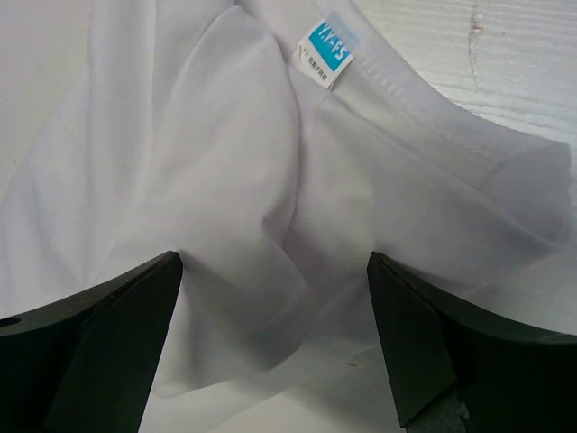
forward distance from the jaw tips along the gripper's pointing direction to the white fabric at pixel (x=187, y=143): 4 cm.
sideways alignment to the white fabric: 4 cm to the left.
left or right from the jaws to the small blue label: Right.
